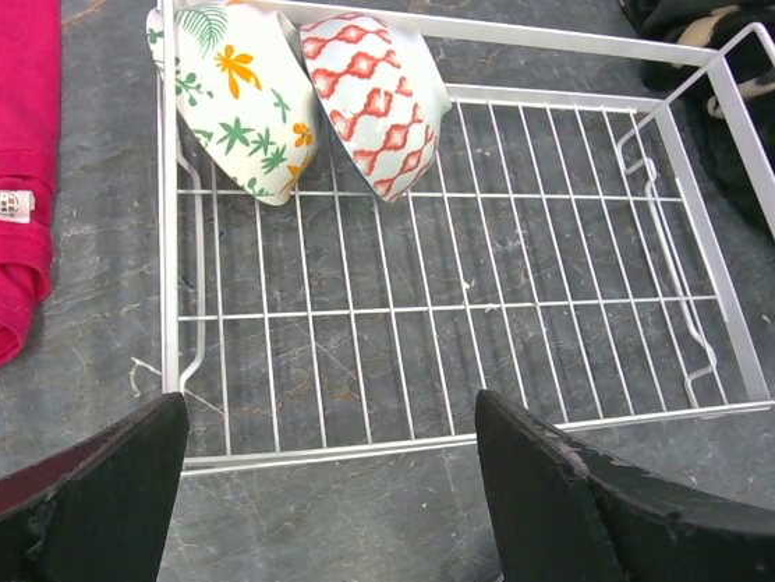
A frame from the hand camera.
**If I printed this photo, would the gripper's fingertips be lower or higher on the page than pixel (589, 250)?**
lower

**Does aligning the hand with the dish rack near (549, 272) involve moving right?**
yes

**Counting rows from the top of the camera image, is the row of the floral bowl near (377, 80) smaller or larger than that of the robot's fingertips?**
smaller

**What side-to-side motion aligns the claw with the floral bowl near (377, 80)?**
right by 0.025 m

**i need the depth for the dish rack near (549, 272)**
about 0.433 m

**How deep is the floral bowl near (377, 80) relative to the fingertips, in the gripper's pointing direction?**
about 0.202 m

